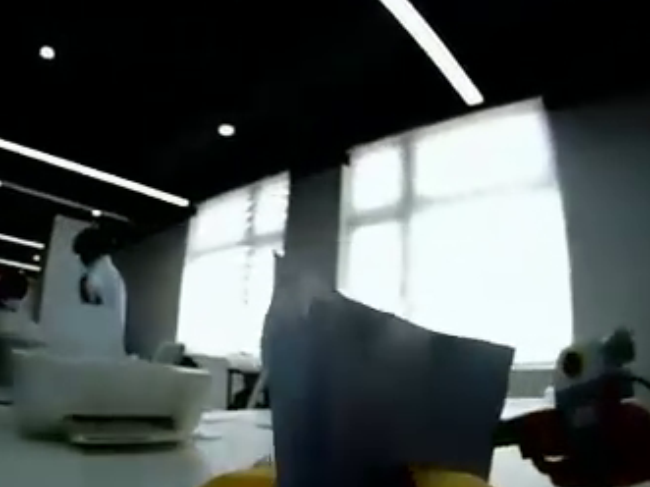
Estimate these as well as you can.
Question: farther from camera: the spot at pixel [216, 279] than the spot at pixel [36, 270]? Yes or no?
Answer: No

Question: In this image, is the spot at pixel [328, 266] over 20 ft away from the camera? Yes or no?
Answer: No

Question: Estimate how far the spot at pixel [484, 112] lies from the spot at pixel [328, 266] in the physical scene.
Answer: Around 5.6 ft.

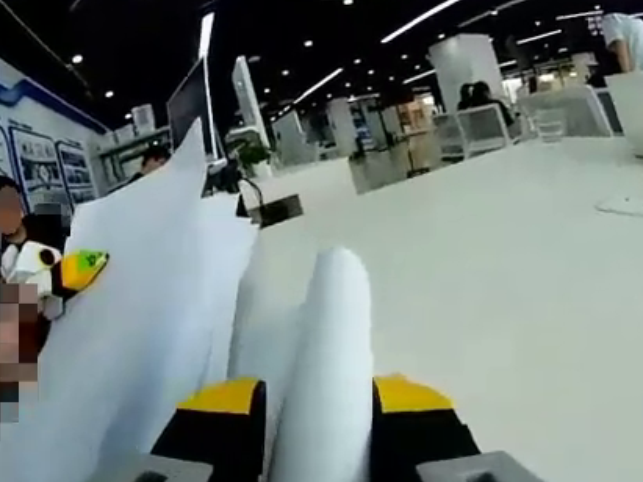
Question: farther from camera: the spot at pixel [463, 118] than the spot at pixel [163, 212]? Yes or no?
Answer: Yes

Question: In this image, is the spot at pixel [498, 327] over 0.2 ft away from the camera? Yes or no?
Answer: Yes

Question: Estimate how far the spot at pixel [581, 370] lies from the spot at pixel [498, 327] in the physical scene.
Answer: Around 0.2 ft.

